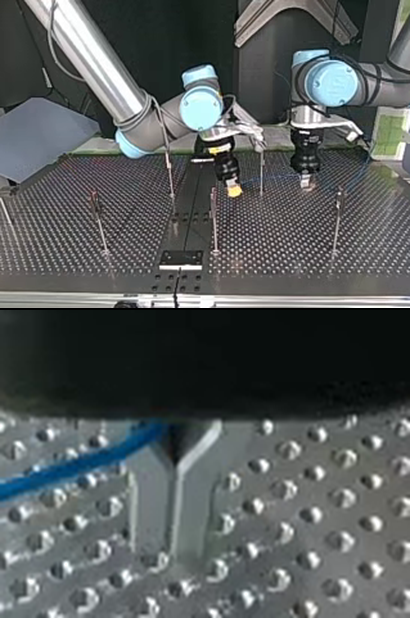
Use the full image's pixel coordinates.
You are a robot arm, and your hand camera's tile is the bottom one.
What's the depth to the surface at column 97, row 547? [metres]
~0.308 metres
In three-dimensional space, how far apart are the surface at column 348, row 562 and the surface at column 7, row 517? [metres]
~0.117 metres
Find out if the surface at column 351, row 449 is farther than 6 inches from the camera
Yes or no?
Yes
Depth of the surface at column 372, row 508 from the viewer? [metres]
~0.328 metres
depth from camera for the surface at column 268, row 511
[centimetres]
~32.2 centimetres
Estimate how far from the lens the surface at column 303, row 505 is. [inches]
~12.8 inches
